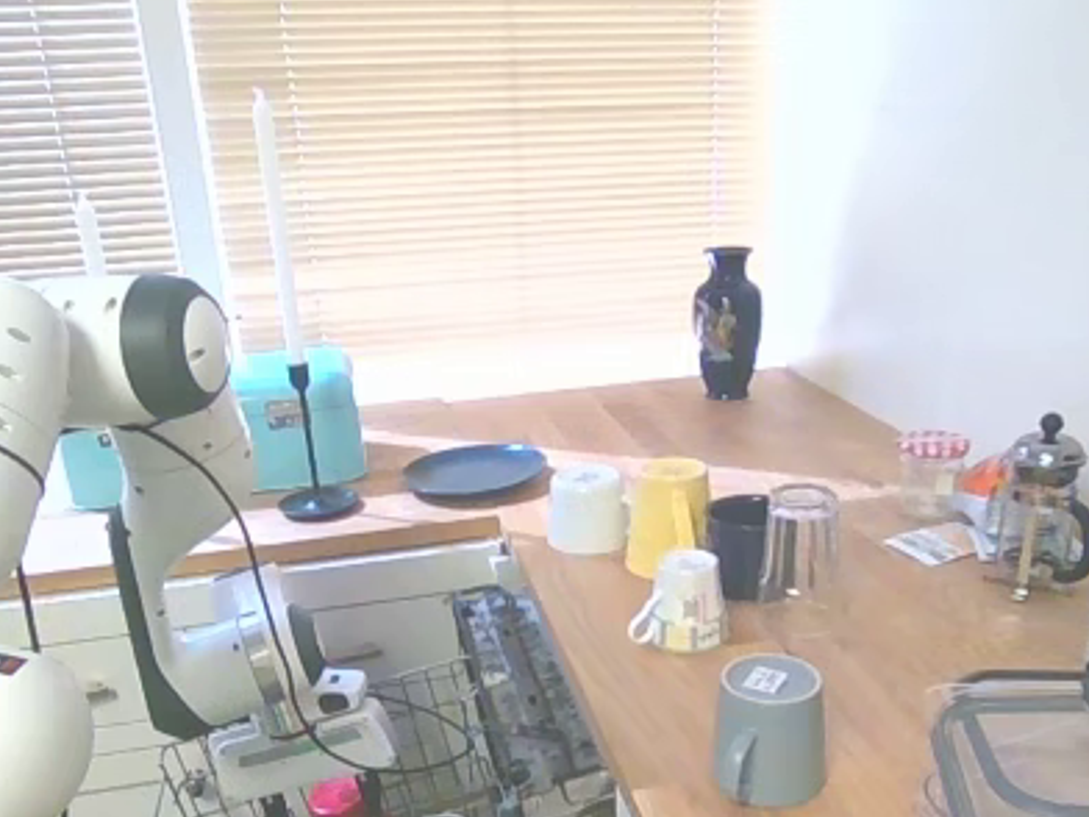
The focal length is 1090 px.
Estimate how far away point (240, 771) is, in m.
1.200
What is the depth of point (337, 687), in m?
1.164
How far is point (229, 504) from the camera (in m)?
0.935
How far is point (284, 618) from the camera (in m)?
1.061
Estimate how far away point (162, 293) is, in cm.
74.1
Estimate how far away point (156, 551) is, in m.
0.942
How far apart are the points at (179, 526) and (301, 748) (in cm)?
35.6
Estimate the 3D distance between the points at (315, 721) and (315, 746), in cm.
3.6
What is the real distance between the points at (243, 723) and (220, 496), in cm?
36.8
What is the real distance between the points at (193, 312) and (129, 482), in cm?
23.0
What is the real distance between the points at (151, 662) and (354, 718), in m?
0.242
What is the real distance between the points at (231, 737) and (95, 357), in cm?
56.1
